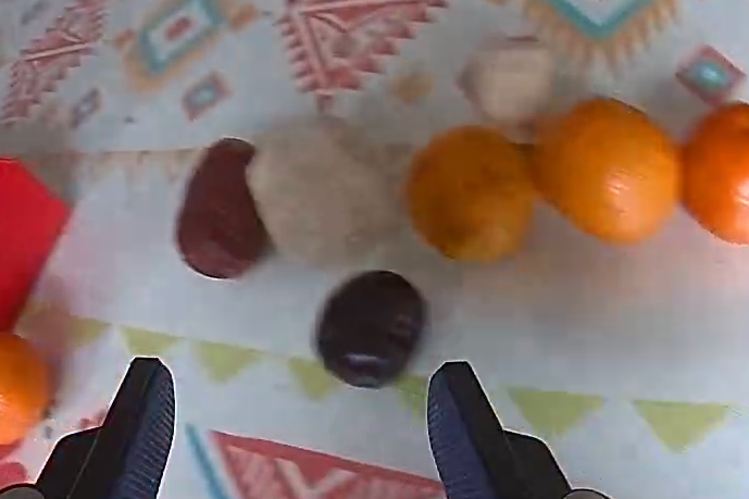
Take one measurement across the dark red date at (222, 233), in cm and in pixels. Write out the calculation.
Real span ≈ 4.1 cm
Edge pixels: (206, 149), (231, 279)
Span in pixels = sqrt((231 - 206)^2 + (279 - 149)^2) = 132 px
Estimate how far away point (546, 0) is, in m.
0.213
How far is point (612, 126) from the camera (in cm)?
13.8
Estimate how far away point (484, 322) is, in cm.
16.2
